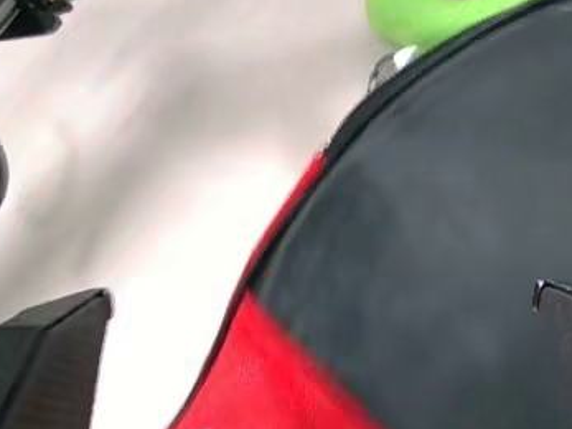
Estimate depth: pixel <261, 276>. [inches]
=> About 7.9 inches from the camera.
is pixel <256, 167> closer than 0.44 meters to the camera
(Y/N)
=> Y
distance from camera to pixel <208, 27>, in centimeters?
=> The depth is 34.1 centimeters.
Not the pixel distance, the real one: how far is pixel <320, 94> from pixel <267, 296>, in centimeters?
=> The distance is about 11.2 centimeters.
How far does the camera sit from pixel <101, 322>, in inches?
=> 4.0 inches or so.
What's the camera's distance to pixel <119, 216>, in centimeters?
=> The camera is 30.0 centimeters from pixel <119, 216>.
